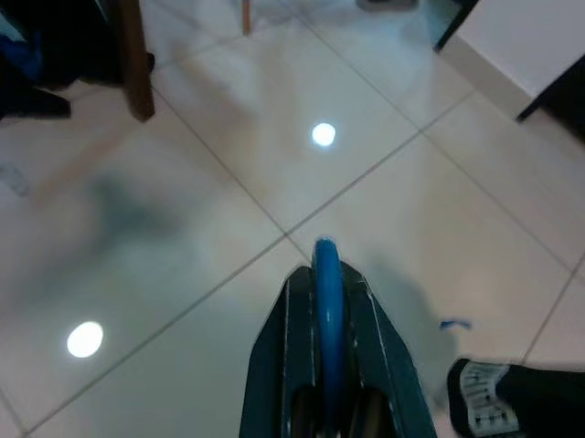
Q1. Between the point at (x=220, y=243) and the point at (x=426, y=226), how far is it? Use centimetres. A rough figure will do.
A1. That's roughly 51 centimetres.

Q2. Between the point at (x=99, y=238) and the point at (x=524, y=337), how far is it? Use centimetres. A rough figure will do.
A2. That's roughly 98 centimetres.

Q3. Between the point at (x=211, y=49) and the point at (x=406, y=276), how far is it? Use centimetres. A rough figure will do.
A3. That's roughly 80 centimetres.

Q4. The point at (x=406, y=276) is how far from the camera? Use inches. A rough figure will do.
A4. Roughly 33 inches from the viewpoint.

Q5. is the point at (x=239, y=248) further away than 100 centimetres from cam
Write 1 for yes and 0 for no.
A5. 0

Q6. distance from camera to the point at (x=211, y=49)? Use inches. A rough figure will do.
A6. Around 40 inches.

